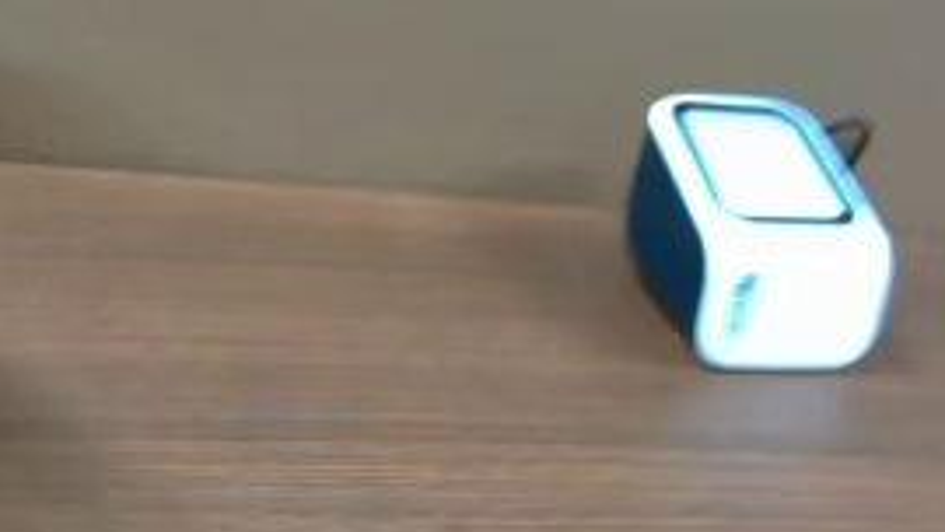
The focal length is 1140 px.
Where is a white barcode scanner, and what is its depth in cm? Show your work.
Location: (757, 232)
Opposite edges: (628, 232), (887, 232)
Span in the image = 887 − 628 = 259 px
Physical span ≈ 11.5 cm
Distance = focal length × physical span / span in the image = 1140 × 11.5 / 259 = 50.6 cm
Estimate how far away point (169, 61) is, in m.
0.593
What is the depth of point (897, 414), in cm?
49.0
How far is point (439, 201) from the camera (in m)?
0.628
